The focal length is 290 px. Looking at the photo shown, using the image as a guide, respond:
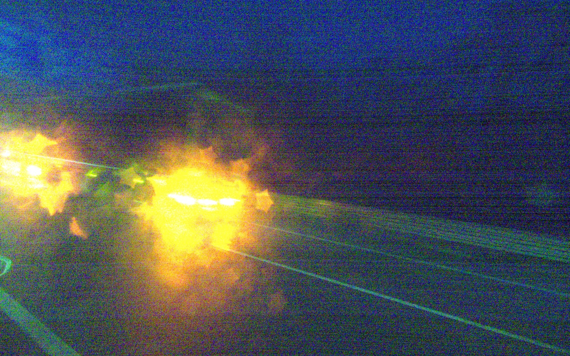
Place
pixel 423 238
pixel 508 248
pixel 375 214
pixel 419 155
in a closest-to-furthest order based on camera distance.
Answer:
pixel 508 248, pixel 423 238, pixel 375 214, pixel 419 155

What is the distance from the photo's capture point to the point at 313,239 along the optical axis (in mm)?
9056

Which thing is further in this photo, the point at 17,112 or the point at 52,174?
the point at 17,112

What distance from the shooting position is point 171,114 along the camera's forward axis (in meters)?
8.66

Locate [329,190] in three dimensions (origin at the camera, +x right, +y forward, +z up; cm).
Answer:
(306, 2074, -29)

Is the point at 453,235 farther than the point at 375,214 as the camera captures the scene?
No

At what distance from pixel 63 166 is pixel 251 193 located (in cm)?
847

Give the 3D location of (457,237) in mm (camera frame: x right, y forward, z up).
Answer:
(6036, 10329, -1755)

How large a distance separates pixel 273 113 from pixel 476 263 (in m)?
8.47

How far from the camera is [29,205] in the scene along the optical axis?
8.39 metres

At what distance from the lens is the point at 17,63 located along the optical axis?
53.5 feet

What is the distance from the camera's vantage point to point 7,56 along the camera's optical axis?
1593 cm

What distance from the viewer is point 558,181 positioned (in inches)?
728

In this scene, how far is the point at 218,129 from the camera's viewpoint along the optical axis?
7.98 meters

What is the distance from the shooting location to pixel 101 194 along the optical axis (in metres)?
10.6

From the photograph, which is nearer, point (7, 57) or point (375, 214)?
point (375, 214)

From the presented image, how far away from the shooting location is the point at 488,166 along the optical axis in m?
19.5

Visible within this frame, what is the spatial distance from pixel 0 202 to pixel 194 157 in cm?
562

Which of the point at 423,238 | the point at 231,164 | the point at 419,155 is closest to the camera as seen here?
the point at 231,164

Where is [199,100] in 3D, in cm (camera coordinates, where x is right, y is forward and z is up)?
(-238, 799, 224)

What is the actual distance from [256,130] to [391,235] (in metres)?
6.58

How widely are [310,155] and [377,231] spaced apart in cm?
1143

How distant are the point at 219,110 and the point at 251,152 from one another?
181 centimetres
